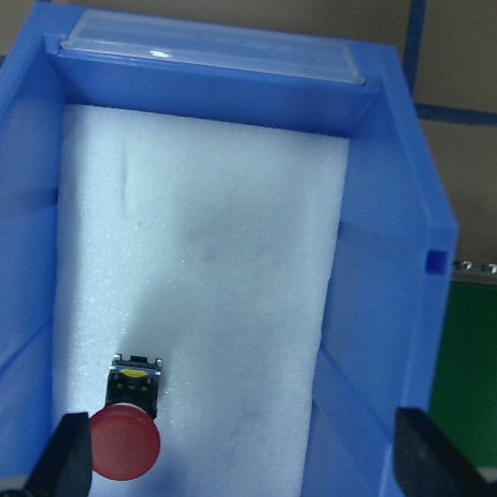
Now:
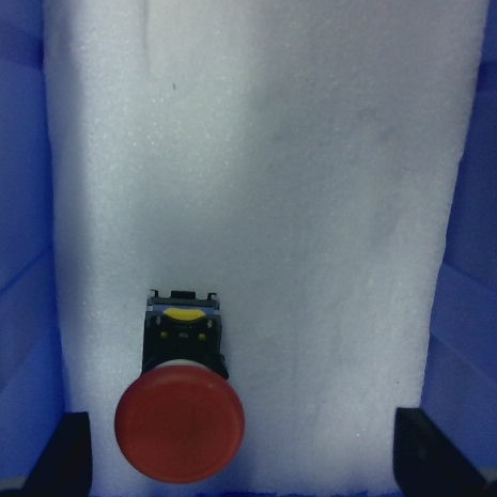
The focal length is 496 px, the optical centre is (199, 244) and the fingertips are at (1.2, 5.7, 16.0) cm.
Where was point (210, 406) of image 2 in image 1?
[138, 432]
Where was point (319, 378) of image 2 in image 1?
[232, 425]
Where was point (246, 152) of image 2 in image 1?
[185, 266]
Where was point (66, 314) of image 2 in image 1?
[58, 367]
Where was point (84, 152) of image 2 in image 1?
[78, 260]
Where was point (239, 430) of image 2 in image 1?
[157, 450]
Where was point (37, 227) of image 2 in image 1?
[44, 308]
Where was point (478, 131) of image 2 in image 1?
[339, 263]
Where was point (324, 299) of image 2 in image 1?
[236, 368]
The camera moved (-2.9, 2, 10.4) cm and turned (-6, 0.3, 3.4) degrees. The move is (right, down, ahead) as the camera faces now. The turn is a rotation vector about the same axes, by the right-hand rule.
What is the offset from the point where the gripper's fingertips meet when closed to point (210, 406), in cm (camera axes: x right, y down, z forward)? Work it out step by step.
Same point in image 1: (138, 432)
Lens distortion: small
Without the rotation = (138, 432) rotated by (6, -0.3, -3.4) degrees = (147, 378)
Shift in x = 147 - 210 = -63 px
Pixels from centre = 147 - 199 = -52 px
Depth = (focal length * move right - pixels from centre * move ahead) / shift = (496 * (-2.9) - (-52) * 10.4) / (-63) = (-1438.4 - (-540.8)) / (-63) = -897.6 / (-63) = 14.2 cm
Right of the camera = (x - centre x) * depth / focal length = (210 - 199) * 14.2 / 496 = 0.3 cm
Down from the camera = (y - centre y) * depth / focal length = (406 - 244) * 14.2 / 496 = 4.6 cm
Offset = (right, down, depth) - fingertips = (0.3, 4.6, 14.2) - (1.2, 5.7, 16.0) = (-0.9, -1.1, -1.8) cm
Is that point where the fingertips would close? maybe
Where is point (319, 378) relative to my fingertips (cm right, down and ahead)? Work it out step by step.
Same point in image 1: (232, 425)
Lens distortion: small
Without the rotation = (232, 425) rotated by (6, -0.3, -3.4) degrees = (237, 366)
Shift in x = 237 - 319 = -82 px
Pixels from centre = 237 - 199 = 38 px
Depth = (focal length * move right - pixels from centre * move ahead) / shift = (496 * (-2.9) - 38 * 10.4) / (-82) = (-1438.4 - 395.2) / (-82) = -1833.6 / (-82) = 22.4 cm
Right of the camera = (x - centre x) * depth / focal length = (319 - 199) * 22.4 / 496 = 5.4 cm
Down from the camera = (y - centre y) * depth / focal length = (378 - 244) * 22.4 / 496 = 6.1 cm
Offset = (right, down, depth) - fingertips = (5.4, 6.1, 22.4) - (1.2, 5.7, 16.0) = (4.2, 0.4, 6.4) cm
Is that point where the fingertips would close? no
